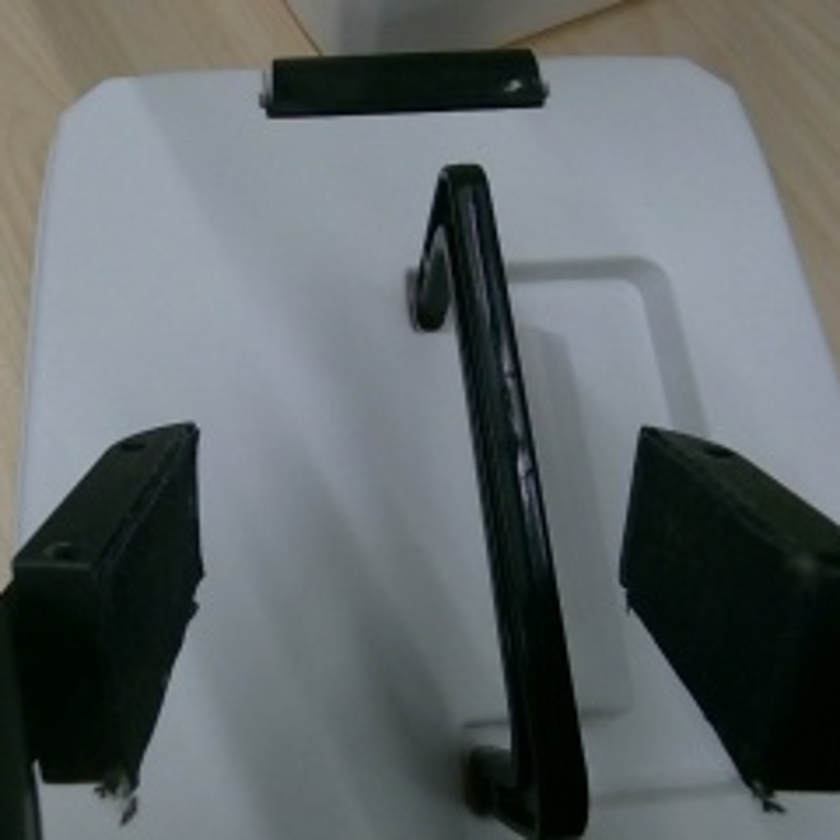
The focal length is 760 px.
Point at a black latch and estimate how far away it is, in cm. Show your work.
Pixel: (404, 82)
Edge pixels: (267, 89), (539, 77)
Span in the image = √((539 − 267)² + (89 − 77)²) = 272 px
True span ≈ 6.8 cm
Depth = focal length × true span ÷ span in the image = 760 × 6.8 ÷ 272 = 19.0 cm
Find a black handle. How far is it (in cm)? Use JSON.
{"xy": [498, 488], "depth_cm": 11.0}
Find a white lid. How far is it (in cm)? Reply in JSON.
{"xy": [299, 264], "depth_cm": 17.1}
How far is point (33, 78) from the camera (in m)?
0.220
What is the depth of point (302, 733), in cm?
13.9
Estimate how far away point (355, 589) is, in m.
0.149
